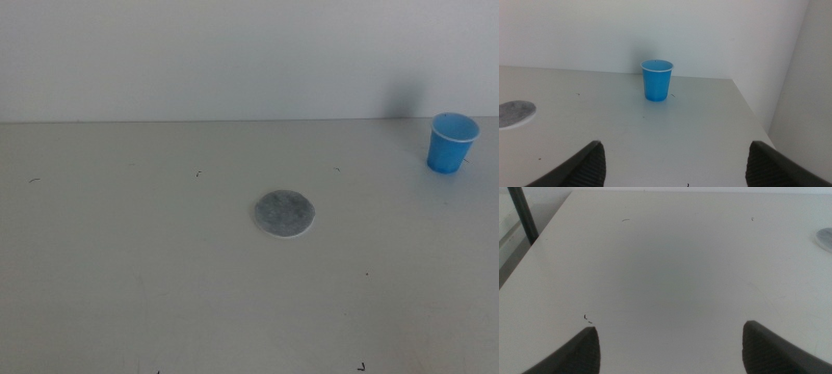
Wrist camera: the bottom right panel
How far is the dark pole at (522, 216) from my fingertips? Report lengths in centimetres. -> 37.1 cm
